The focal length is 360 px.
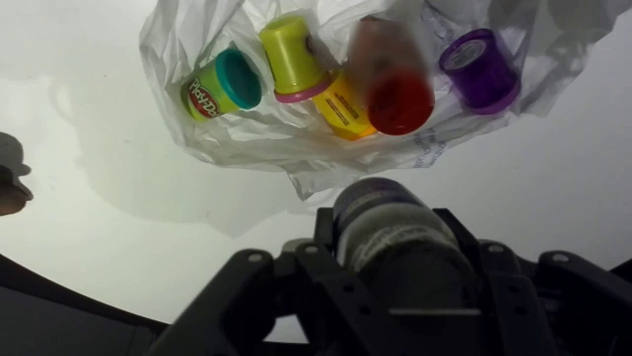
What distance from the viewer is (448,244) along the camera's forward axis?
0.404ft

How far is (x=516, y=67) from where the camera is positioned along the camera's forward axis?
0.308 meters

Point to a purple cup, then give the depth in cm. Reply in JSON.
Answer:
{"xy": [481, 72], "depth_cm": 29.7}

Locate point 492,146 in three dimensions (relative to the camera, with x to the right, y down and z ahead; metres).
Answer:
(0.197, -0.039, 0.407)

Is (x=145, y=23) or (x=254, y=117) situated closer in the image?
(x=145, y=23)

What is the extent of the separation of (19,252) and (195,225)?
0.257 meters

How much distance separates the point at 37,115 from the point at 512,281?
0.425 m

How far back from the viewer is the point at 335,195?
0.447 m

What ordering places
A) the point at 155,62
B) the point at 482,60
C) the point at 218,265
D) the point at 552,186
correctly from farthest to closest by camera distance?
1. the point at 218,265
2. the point at 552,186
3. the point at 482,60
4. the point at 155,62

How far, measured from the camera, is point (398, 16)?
0.963 feet

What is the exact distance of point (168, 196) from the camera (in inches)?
17.20

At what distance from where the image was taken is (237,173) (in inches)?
16.42

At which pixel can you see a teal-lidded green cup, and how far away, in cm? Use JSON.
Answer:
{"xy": [217, 86], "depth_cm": 28.6}

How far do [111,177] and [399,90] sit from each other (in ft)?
1.129

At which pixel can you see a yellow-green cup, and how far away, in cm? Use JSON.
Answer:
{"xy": [292, 59], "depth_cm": 27.4}

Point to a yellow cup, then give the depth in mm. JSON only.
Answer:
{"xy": [342, 107], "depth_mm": 306}

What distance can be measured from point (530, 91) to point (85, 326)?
241.6cm

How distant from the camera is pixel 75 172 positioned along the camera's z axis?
1.334 feet

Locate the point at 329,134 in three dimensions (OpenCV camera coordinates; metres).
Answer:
(0.011, -0.043, 0.334)

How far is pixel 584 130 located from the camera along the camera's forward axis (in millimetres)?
401
